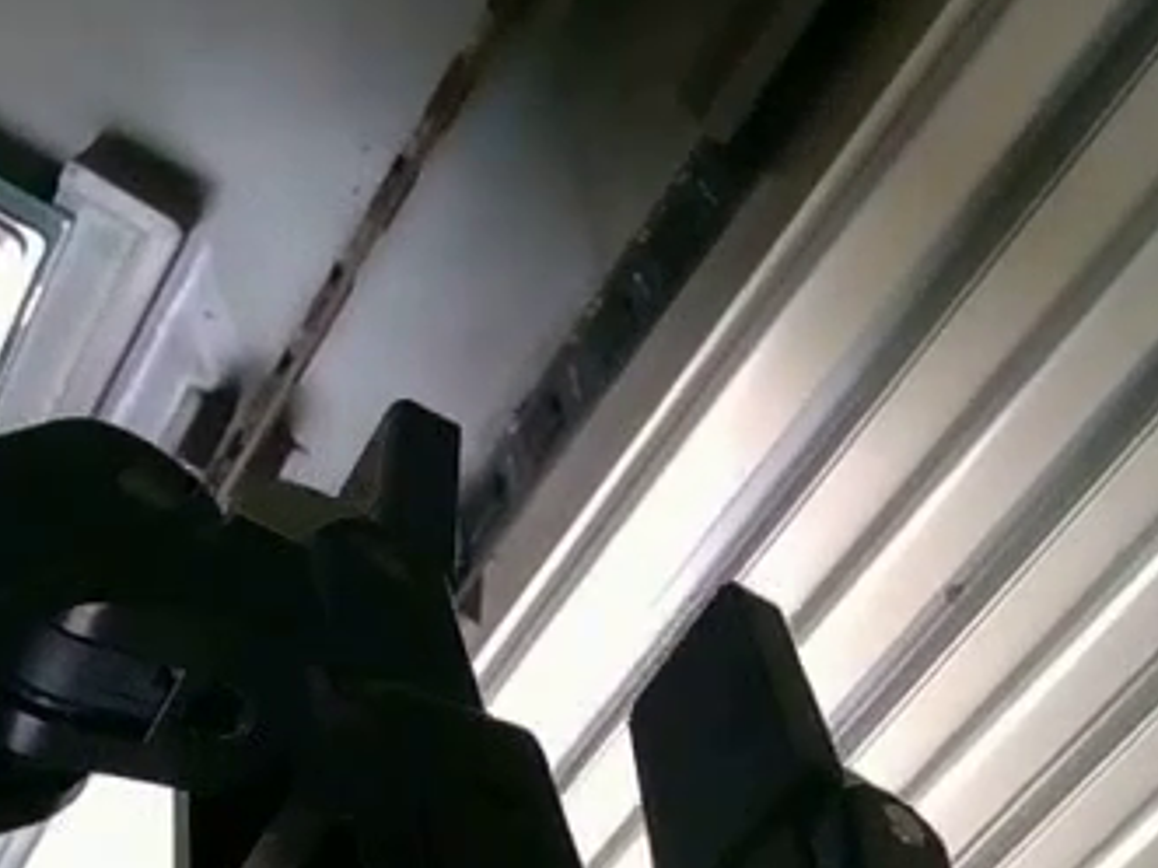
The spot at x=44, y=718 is 11.8 cm above the table.
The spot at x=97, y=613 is 11.6 cm above the table.
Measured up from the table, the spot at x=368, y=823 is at 12.7 cm.
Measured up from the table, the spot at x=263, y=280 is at 0.0 cm.
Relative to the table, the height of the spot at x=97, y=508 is 10.5 cm.
